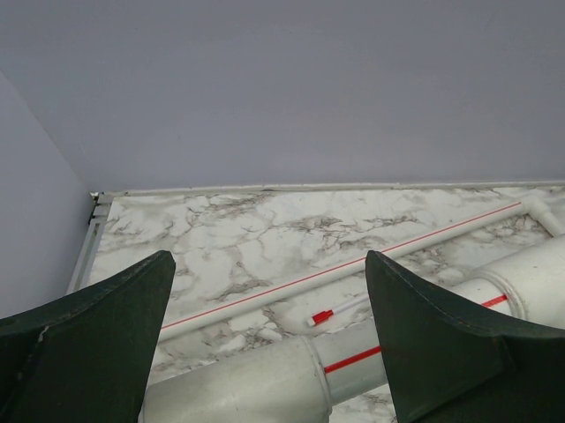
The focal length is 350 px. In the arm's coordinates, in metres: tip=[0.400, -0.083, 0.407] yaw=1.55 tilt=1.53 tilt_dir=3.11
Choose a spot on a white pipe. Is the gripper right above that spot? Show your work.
White pipe: at (222, 312)
Going straight down, the gripper lands at: (270, 406)
Gap right in the image ≈ -0.076 m
Gap up in the image ≈ 0.128 m
Image right, in the arm's axes = (cos(yaw), sin(yaw)) = (cos(1.55), sin(1.55)) = (0.021, 1.000)
Image up, in the arm's axes = (-sin(yaw), cos(yaw)) = (-1.000, 0.021)
Move = gap right · image right + gap up · image up = -0.076 · (0.021, 1.000) + 0.128 · (-1.000, 0.021) = (-0.130, -0.073) m
Goal = tip + move = (0.400, -0.083) + (-0.130, -0.073) = (0.270, -0.156) m
Length of the move = √((-0.130)² + (-0.073)²) = 0.149 m
Lined up (within 0.02 m)? 0.149 ≥ 0.02, so no
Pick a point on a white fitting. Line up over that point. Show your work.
White fitting: at (531, 275)
Going straight down, the gripper lands at: (270, 406)
Gap right in the image ≈ 0.106 m
Gap up in the image ≈ -0.011 m (measured in the arm's xy plane; from this camera angle, the point appears above the landing spot)
Image right, in the arm's axes = (cos(yaw), sin(yaw)) = (cos(1.55), sin(1.55)) = (0.021, 1.000)
Image up, in the arm's axes = (-sin(yaw), cos(yaw)) = (-1.000, 0.021)
Move = gap right · image right + gap up · image up = 0.106 · (0.021, 1.000) + (-0.011) · (-1.000, 0.021) = (0.013, 0.106) m
Goal = tip + move = (0.400, -0.083) + (0.013, 0.106) = (0.413, 0.023) m
Length of the move = √(0.013² + 0.106²) = 0.107 m
Already lined up (within 0.02 m)? 0.107 ≥ 0.02, so no
